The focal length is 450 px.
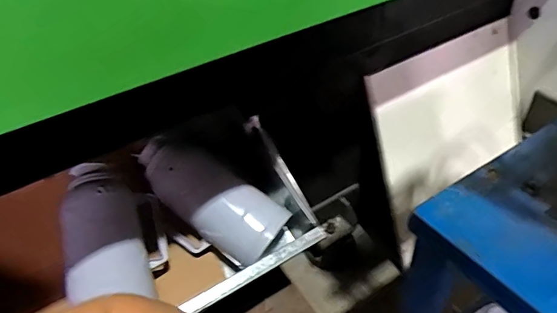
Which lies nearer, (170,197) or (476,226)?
(476,226)

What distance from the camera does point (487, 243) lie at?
0.566 meters

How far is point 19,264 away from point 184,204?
36.6 cm

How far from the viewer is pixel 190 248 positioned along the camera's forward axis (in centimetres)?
98.6

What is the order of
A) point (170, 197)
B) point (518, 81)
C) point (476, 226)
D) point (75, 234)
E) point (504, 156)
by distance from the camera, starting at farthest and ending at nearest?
point (518, 81) → point (170, 197) → point (75, 234) → point (504, 156) → point (476, 226)

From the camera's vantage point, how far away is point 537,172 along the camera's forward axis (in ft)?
2.051

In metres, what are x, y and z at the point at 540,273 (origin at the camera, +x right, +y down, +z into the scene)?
(0.312, 0.140, 0.535)

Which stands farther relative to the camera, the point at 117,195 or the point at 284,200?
the point at 284,200

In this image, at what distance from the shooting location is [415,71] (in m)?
1.147

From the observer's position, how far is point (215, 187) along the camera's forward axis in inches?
40.34

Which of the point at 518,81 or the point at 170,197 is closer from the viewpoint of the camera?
the point at 170,197

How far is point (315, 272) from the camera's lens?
4.318 feet

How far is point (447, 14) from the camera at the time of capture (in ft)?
3.194

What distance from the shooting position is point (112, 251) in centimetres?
82.1

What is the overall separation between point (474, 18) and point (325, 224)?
2.251 ft

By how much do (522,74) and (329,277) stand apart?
833 mm

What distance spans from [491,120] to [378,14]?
0.710m

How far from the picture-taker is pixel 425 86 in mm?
1180

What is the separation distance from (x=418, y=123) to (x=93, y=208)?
32.53 inches

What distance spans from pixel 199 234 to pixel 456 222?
563mm

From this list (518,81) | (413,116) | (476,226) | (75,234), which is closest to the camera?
(476,226)

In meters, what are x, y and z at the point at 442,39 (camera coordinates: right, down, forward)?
(0.423, -0.302, 1.160)

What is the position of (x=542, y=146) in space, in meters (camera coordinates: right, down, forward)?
(0.388, -0.015, 0.661)
